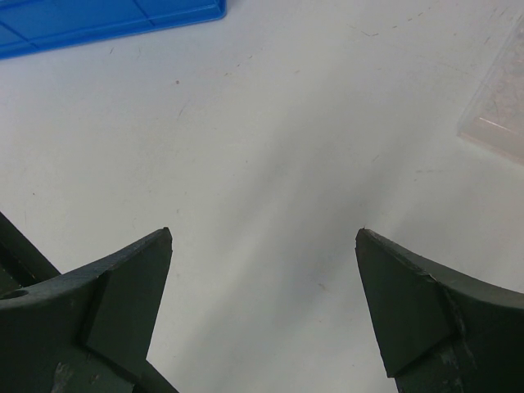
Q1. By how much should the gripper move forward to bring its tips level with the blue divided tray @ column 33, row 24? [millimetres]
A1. 291

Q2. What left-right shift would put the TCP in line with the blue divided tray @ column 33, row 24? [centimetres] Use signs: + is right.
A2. -25.6

